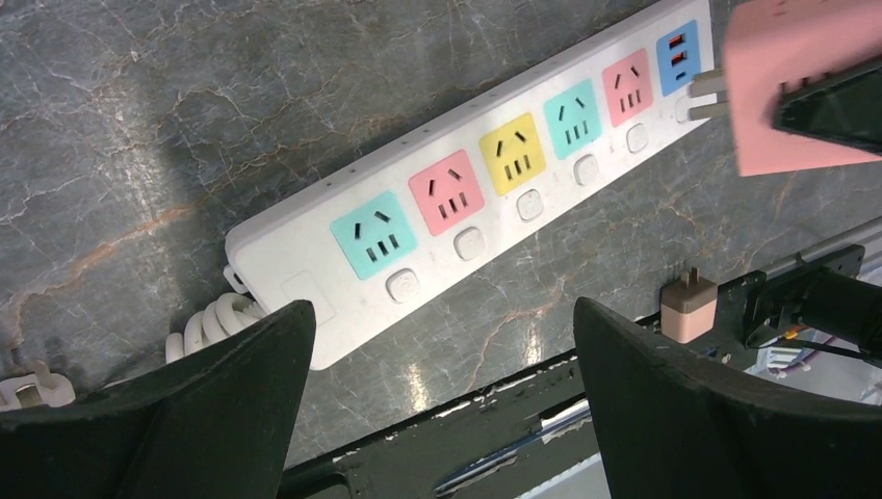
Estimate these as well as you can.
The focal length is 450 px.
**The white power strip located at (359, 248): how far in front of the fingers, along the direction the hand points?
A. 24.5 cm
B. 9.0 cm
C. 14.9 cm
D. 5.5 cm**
D

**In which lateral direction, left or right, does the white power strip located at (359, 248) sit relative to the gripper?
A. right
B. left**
B

